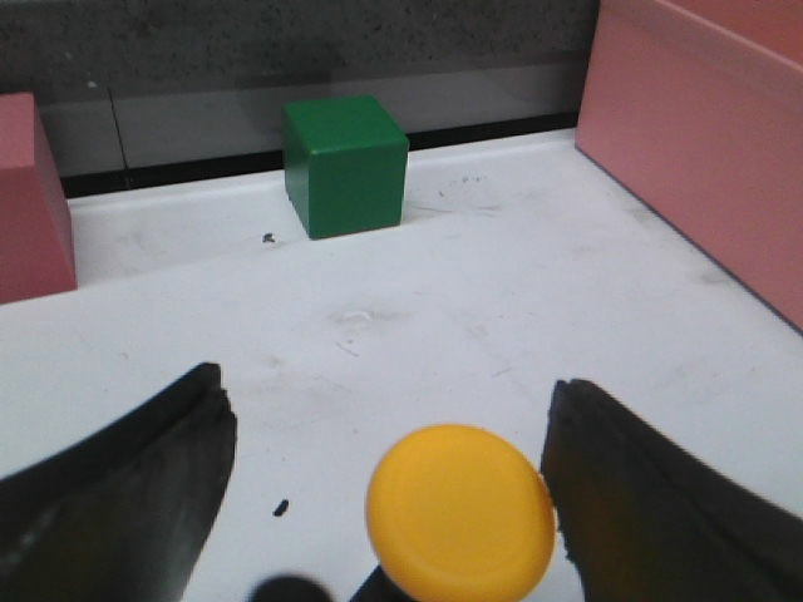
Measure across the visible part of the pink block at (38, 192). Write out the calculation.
Actual size ≈ 7.6 cm
Edges: (38, 112), (38, 296)
Size in pixels = 296 − 112 = 184 px
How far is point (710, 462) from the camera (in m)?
0.226
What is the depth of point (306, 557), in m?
0.185
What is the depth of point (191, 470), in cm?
9.6
